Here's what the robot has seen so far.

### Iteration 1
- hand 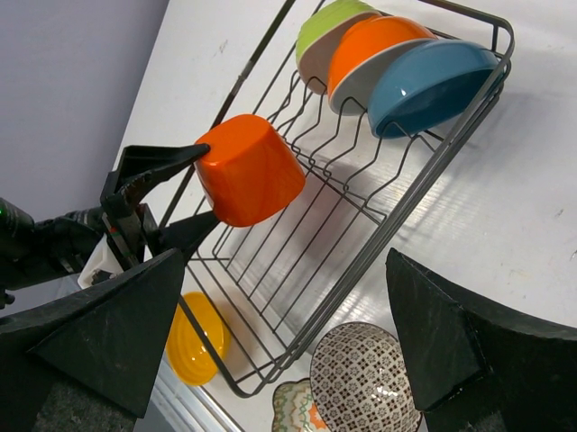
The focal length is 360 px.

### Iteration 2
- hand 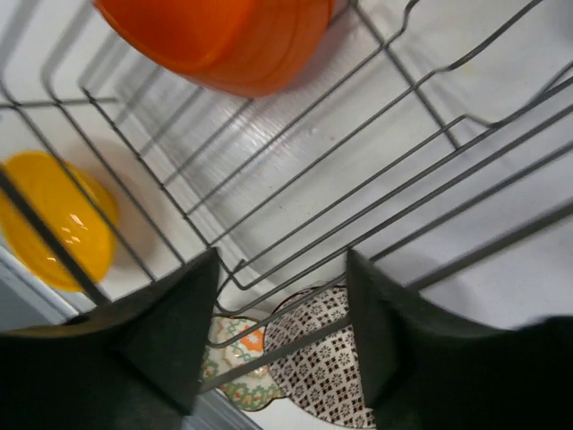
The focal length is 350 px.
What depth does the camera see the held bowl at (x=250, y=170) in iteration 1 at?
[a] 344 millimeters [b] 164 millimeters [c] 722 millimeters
[a]
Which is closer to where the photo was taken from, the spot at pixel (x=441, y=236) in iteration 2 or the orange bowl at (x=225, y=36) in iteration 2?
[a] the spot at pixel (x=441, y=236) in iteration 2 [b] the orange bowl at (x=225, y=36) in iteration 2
[b]
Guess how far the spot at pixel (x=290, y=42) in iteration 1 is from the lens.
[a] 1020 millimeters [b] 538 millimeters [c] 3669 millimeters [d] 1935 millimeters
[b]
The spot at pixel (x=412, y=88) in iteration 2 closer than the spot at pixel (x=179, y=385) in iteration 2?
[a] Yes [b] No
[b]
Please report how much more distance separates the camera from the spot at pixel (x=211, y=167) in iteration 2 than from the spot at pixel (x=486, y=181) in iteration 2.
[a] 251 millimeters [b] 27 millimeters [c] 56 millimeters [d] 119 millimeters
[c]
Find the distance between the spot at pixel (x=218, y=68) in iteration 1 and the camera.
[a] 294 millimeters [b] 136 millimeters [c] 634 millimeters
[c]
